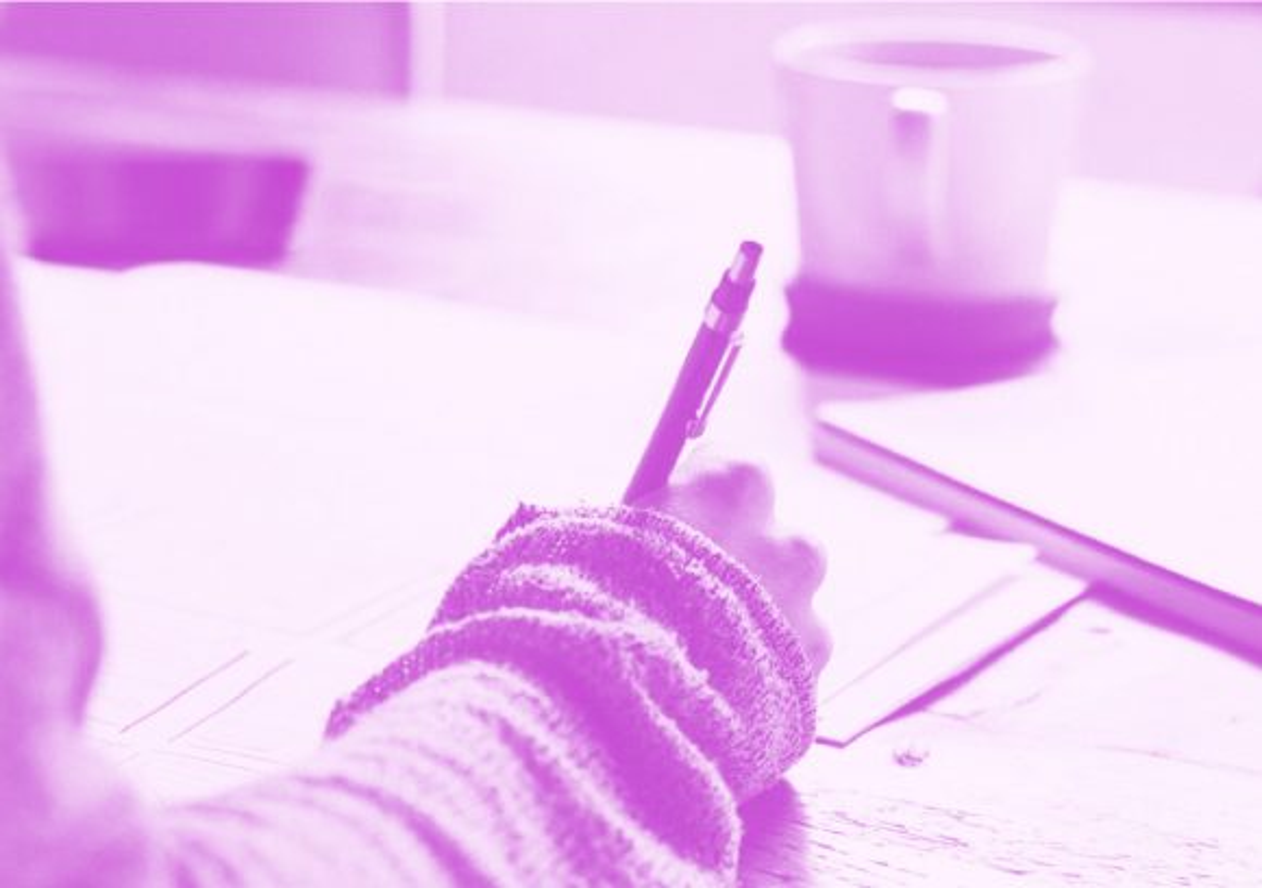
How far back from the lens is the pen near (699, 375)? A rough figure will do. 673mm.
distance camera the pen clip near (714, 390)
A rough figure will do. 680mm.
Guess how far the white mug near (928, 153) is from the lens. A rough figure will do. 858mm.
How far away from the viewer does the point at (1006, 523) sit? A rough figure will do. 741mm.
